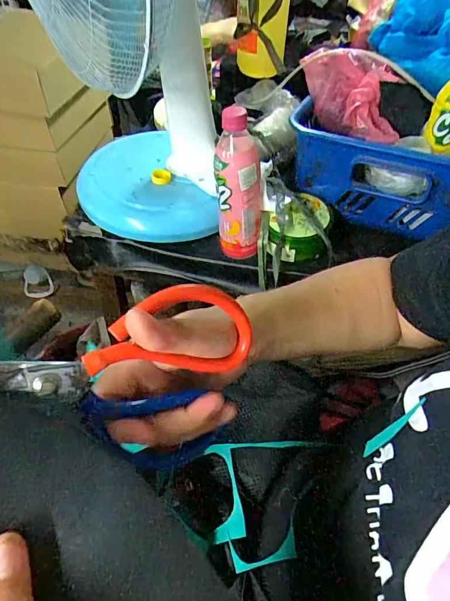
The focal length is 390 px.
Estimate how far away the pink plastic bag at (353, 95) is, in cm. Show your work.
Opposite edges: (306, 82), (406, 83)
True size ≈ 14.6 cm
Size in pixels = sqrt((406 - 306)^2 + (83 - 82)^2) = 100 px
Distance from the camera = focal length * true size / size in pixels = 390 * 14.6 / 100 = 56.9 cm
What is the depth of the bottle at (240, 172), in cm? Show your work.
Opposite edges: (233, 104), (242, 259)
True size ≈ 21.2 cm
Size in pixels = sqrt((242 - 233)^2 + (259 - 104)^2) = 155 px
Distance from the camera = focal length * true size / size in pixels = 390 * 21.2 / 155 = 53.3 cm
